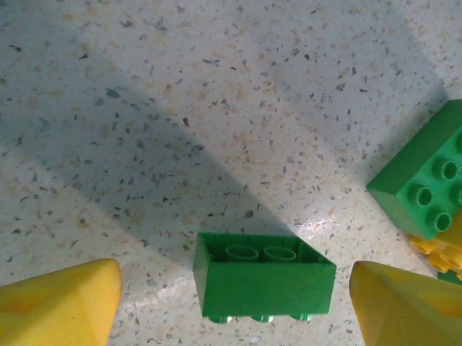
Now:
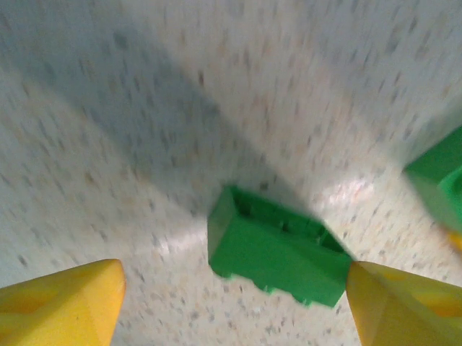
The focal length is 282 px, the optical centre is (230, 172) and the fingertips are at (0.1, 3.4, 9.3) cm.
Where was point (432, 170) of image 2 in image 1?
[389, 186]
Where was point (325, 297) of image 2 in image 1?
[319, 308]
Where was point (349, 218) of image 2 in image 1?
[327, 237]
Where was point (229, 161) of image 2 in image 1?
[215, 194]
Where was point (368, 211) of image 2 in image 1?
[343, 228]
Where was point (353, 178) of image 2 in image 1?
[325, 199]
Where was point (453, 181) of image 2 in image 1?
[407, 192]
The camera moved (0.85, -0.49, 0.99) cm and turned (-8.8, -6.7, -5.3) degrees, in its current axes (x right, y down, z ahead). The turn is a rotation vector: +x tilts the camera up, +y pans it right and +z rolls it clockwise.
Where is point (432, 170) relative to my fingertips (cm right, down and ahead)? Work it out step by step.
Same point in image 1: (389, 186)
Lens distortion: small
Corrected for the turn = (389, 186) rotated by (8.8, 6.7, 5.3) degrees = (436, 159)
Parallax in y = 159 − 170 = -11 px
Pixels from centre = 159 − 172 = -13 px
Depth = (focal length × move down − pixels from centre × move ahead) / parallax = (282 × (-0.49) − (-13) × 0.99) / (-11) = (-138.18 − (-12.87)) / (-11) = -125.31 / (-11) = 11.4 cm
Right of the camera = (x − centre x) × depth / focal length = (432 − 230) × 11.4 / 282 = 8.2 cm
Down from the camera = (y − centre y) × depth / focal length = (170 − 172) × 11.4 / 282 = -0.1 cm
From the fingertips = (right, down, depth) − fingertips = (8.2, -0.1, 11.4) − (0.1, 3.4, 9.3) = (8.1, -3.5, 2.1) cm
Would the fingertips close on that exact spot? no
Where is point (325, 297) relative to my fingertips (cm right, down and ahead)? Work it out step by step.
Same point in image 1: (319, 308)
Lens distortion: small
Corrected for the turn = (319, 308) rotated by (8.8, 6.7, 5.3) degrees = (339, 271)
Parallax in y = 271 − 297 = -26 px
Pixels from centre = 271 − 172 = 99 px
Depth = (focal length × move down − pixels from centre × move ahead) / parallax = (282 × (-0.49) − 99 × 0.99) / (-26) = (-138.18 − 98.01) / (-26) = -236.19 / (-26) = 9.1 cm
Right of the camera = (x − centre x) × depth / focal length = (325 − 230) × 9.1 / 282 = 3.1 cm
Down from the camera = (y − centre y) × depth / focal length = (297 − 172) × 9.1 / 282 = 4.0 cm
From the fingertips = (right, down, depth) − fingertips = (3.1, 4.0, 9.1) − (0.1, 3.4, 9.3) = (3.0, 0.6, -0.2) cm
Would the fingertips close on that exact spot? maybe
